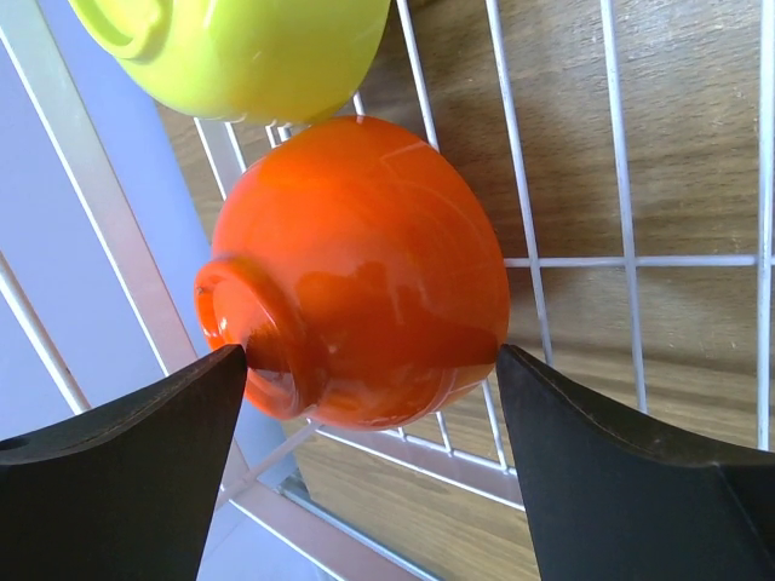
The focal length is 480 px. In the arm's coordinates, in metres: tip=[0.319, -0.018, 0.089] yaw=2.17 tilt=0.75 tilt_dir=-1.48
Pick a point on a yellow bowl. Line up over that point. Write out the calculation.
Yellow bowl: at (259, 61)
Spot straight below the gripper: (370, 355)
Error right in the picture ≈ -0.032 m
Error up in the picture ≈ 0.083 m
Picture right, in the arm's axes = (cos(yaw), sin(yaw)) = (cos(2.17), sin(2.17)) = (-0.564, 0.826)
Picture up, in the arm's axes = (-sin(yaw), cos(yaw)) = (-0.826, -0.564)
Move = error right * picture right + error up * picture up = -0.032 * (-0.564, 0.826) + 0.083 * (-0.826, -0.564) = (-0.051, -0.073) m
Target = tip + move = (0.319, -0.018) + (-0.051, -0.073) = (0.268, -0.091) m
Distance to move = sqrt((-0.051)^2 + (-0.073)^2) = 0.089 m
Lined up before moving (within 0.02 m)? 0.089 >= 0.02, so no
